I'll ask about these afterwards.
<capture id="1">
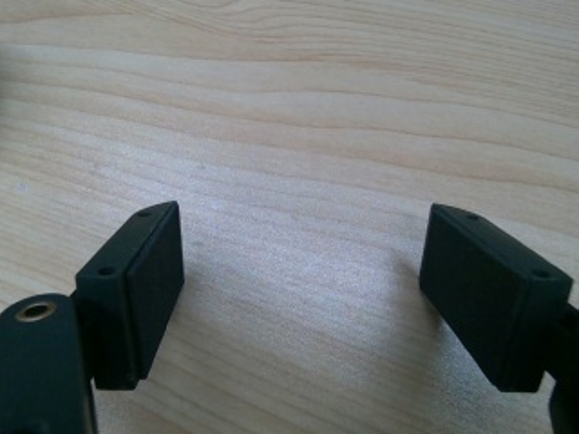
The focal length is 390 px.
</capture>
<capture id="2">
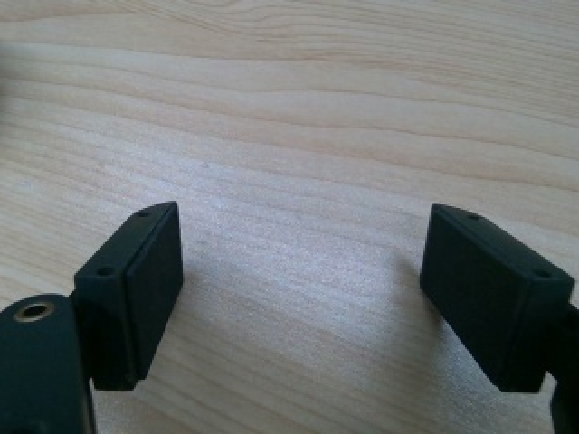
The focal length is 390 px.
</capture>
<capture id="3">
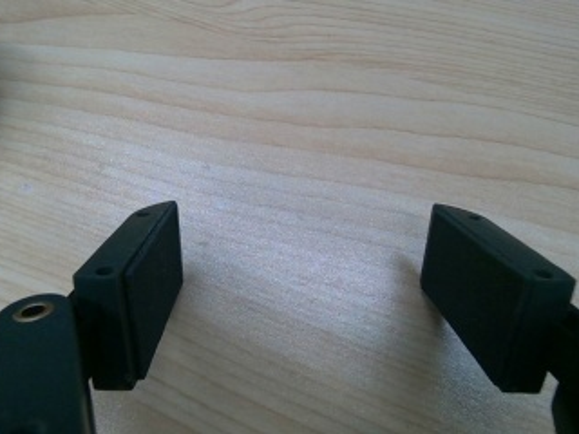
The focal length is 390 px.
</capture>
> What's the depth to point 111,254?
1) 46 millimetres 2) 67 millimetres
2) 67 millimetres
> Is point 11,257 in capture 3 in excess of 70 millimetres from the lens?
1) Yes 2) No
1) Yes
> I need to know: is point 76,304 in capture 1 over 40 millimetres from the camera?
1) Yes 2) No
1) Yes
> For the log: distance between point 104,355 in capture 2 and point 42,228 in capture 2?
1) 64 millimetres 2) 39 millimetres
1) 64 millimetres
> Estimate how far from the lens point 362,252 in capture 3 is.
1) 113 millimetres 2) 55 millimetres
1) 113 millimetres
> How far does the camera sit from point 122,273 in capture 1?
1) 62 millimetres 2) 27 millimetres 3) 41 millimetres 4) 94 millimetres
1) 62 millimetres
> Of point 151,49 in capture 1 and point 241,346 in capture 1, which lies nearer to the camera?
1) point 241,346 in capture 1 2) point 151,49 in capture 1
1) point 241,346 in capture 1
